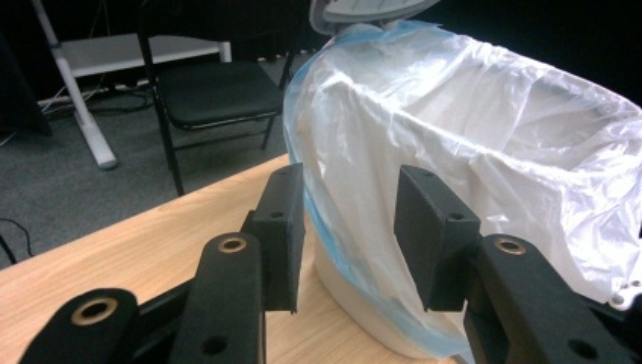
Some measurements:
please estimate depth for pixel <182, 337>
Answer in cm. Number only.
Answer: 4.9
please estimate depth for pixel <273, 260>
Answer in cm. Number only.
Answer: 7.8
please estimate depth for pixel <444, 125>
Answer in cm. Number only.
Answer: 31.2
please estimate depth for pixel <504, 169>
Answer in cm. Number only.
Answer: 15.9
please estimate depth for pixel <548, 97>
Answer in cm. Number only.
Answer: 27.4
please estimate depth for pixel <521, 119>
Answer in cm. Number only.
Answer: 28.9
